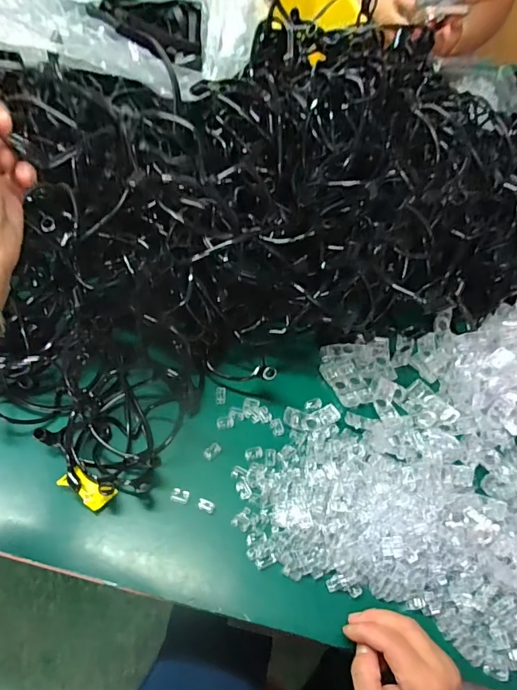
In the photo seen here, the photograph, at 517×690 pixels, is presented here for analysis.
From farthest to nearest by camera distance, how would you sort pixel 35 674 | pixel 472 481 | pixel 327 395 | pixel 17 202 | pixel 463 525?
pixel 35 674, pixel 327 395, pixel 472 481, pixel 463 525, pixel 17 202

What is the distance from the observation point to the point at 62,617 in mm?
885

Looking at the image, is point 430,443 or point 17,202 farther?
point 430,443

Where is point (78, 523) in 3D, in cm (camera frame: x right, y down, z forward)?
(-16.7, 16.7, 37.8)

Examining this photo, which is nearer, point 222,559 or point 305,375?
point 222,559

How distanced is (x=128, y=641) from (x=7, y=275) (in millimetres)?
915

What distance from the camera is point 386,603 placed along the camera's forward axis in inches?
14.64

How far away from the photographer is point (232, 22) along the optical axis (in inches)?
23.90

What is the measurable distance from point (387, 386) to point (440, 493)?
139mm

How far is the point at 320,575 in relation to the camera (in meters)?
0.375

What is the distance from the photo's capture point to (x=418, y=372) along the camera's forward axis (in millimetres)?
559

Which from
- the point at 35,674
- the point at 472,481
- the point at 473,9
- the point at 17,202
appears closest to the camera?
the point at 17,202

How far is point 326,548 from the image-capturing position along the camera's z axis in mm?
386

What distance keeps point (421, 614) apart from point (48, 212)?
1.675 ft

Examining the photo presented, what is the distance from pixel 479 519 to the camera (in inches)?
16.51

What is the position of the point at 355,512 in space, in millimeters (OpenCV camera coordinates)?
(90, 160, 407)

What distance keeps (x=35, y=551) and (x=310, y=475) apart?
10.58 inches

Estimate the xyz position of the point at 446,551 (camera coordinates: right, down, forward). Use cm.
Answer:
(17.0, 19.1, 39.6)

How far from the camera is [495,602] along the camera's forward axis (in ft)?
1.246

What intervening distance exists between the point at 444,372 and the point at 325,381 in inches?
5.54

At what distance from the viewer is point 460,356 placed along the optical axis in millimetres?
562

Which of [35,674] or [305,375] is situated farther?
[35,674]

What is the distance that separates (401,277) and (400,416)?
0.503 feet
